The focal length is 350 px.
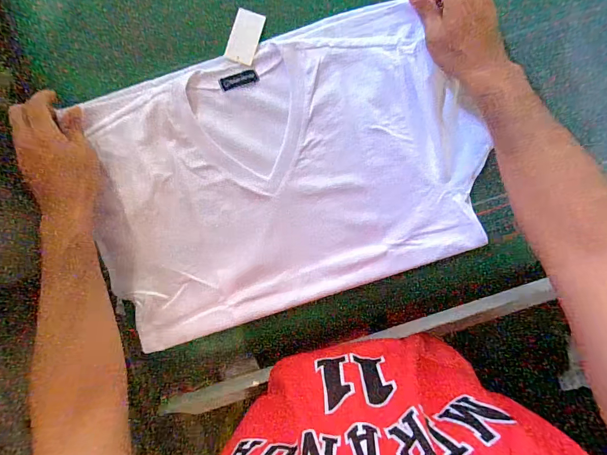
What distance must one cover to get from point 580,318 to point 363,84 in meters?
0.368

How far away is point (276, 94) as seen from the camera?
1.577ft

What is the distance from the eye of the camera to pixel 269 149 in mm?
490

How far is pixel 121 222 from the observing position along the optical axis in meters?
0.469

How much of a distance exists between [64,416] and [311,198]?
384 mm

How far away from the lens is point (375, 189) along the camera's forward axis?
507 mm

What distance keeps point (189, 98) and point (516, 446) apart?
49.8cm

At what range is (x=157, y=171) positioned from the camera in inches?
18.69

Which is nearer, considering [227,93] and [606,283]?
[606,283]

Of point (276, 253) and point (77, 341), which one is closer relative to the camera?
point (77, 341)

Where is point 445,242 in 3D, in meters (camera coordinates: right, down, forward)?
(0.207, 0.022, 0.514)

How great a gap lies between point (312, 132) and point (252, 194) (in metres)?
0.121

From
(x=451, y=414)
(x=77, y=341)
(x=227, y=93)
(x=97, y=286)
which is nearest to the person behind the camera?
(x=451, y=414)

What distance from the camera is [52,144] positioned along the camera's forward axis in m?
0.417

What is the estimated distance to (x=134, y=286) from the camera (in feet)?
1.574

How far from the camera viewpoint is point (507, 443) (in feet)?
0.786

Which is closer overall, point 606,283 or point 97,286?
point 606,283

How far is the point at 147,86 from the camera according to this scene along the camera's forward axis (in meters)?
0.461

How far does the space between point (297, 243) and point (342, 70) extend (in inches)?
9.70

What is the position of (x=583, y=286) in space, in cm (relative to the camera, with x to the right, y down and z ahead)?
(25.9, 5.5, 32.8)

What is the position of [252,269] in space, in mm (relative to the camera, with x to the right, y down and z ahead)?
(-76, 63, 506)

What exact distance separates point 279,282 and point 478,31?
398 mm

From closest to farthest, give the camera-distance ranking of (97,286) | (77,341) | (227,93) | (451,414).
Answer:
(451,414), (77,341), (97,286), (227,93)
